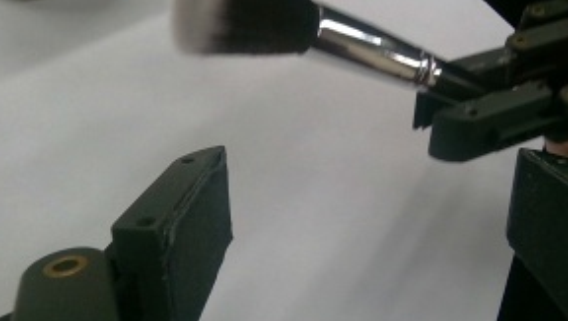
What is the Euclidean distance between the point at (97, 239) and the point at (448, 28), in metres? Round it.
It comes to 0.34 metres.
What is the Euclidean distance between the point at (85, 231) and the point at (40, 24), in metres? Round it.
It comes to 0.11 metres.
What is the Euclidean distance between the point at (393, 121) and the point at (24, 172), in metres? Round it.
It comes to 0.21 metres.
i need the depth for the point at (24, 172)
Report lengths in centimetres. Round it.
About 18 centimetres.
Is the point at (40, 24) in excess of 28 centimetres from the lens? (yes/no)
No
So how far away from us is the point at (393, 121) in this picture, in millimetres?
I'd say 291 millimetres.
